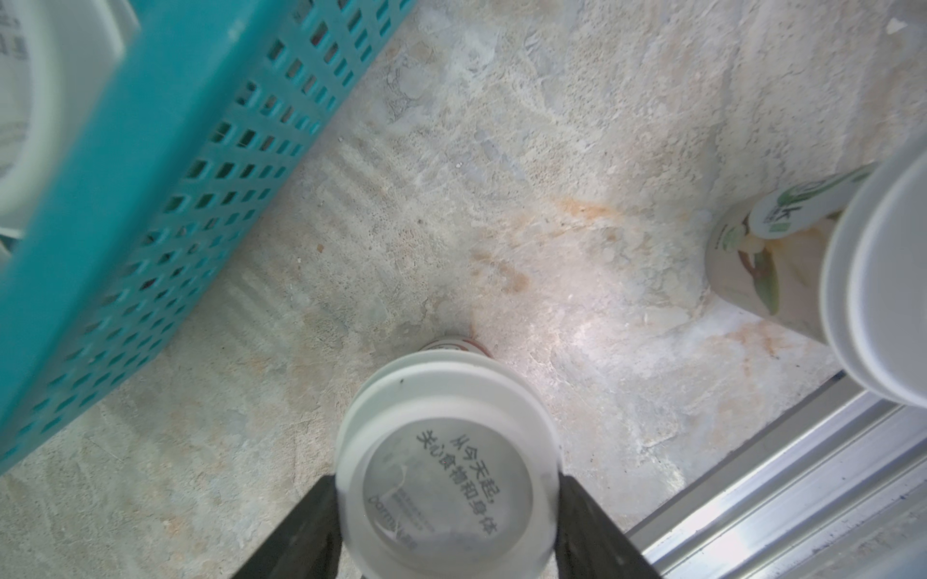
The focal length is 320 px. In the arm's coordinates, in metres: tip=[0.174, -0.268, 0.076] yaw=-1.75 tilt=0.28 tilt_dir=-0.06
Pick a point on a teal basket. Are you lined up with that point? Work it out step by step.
Teal basket: at (162, 165)
Spot straight below the gripper: (451, 485)
Gap right in the image ≈ -0.054 m
Gap up in the image ≈ 0.081 m
Image right, in the arm's axes = (cos(yaw), sin(yaw)) = (cos(-1.75), sin(-1.75)) = (-0.178, -0.984)
Image up, in the arm's axes = (-sin(yaw), cos(yaw)) = (0.984, -0.178)
Move = gap right × image right + gap up × image up = -0.054 × (-0.178, -0.984) + 0.081 × (0.984, -0.178) = (0.089, 0.039) m
Goal = tip + move = (0.174, -0.268) + (0.089, 0.039) = (0.263, -0.229) m
Length of the move = √(0.089² + 0.039²) = 0.097 m
Lined up (within 0.02 m)? 0.097 ≥ 0.02, so no
